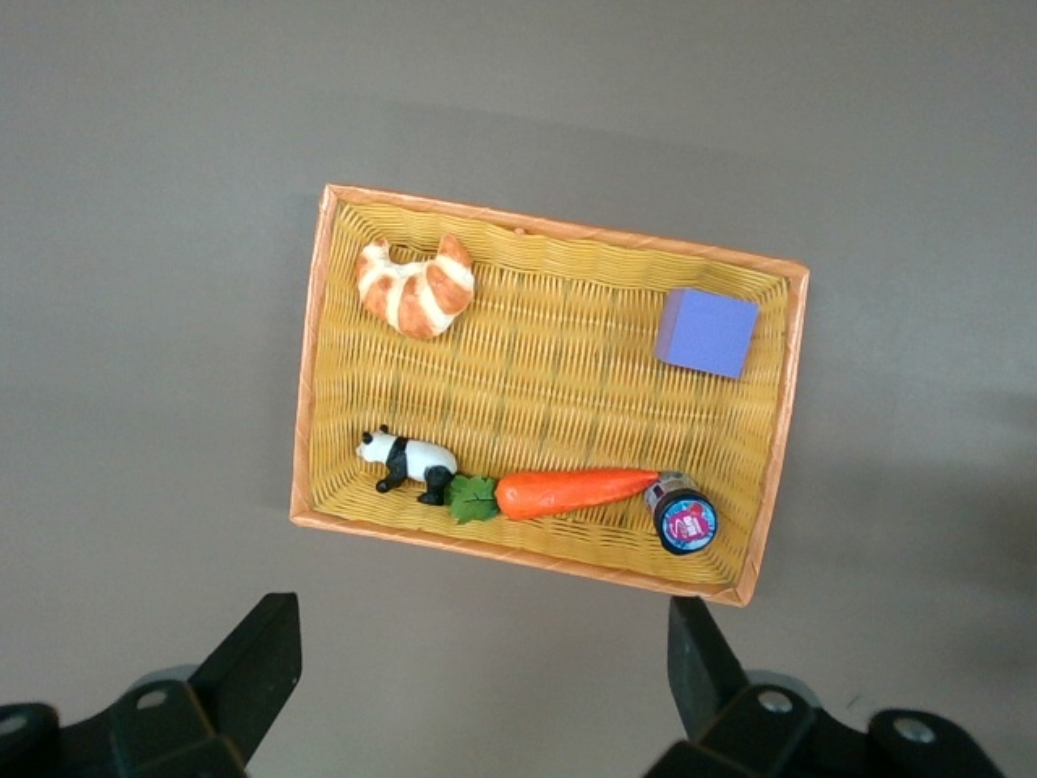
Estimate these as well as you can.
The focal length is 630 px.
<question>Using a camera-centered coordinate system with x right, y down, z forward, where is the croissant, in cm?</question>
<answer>(-8.7, -8.0, 51.9)</answer>
